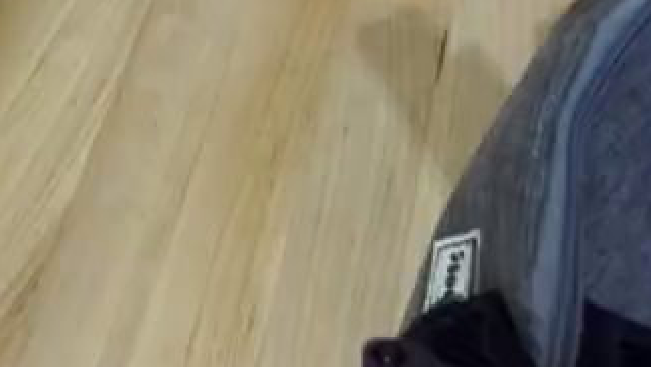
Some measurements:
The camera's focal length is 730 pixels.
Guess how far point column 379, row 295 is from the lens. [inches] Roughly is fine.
11
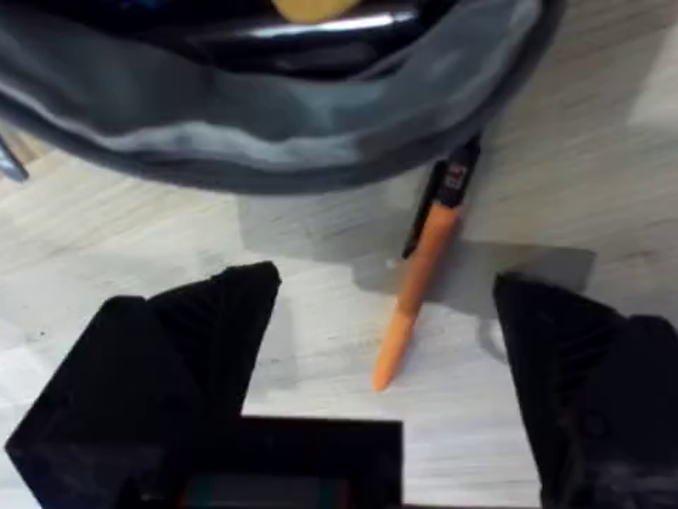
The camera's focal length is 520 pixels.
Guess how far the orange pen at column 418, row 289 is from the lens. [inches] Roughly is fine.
8
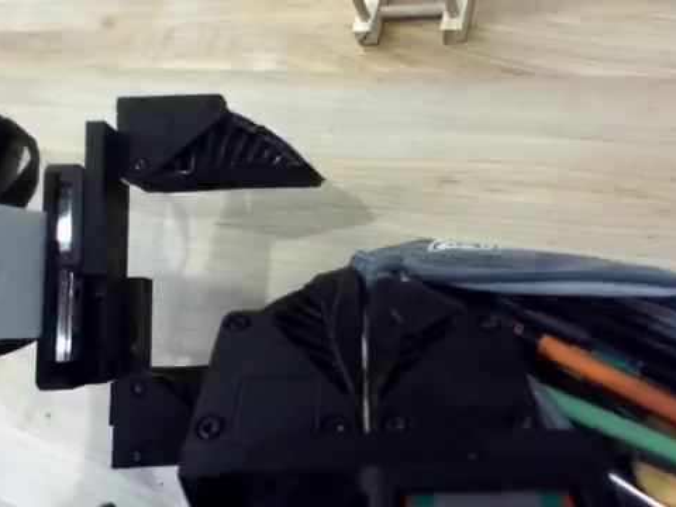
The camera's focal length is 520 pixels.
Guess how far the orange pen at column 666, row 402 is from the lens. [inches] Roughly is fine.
9
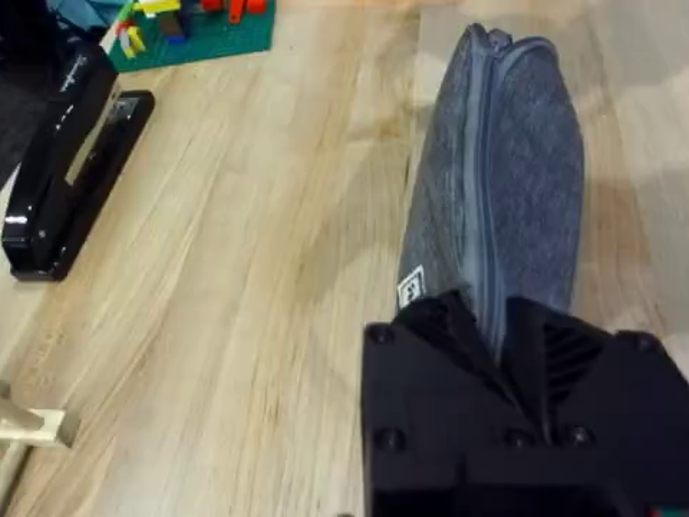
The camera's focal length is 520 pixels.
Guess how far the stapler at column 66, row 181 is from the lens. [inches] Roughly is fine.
14
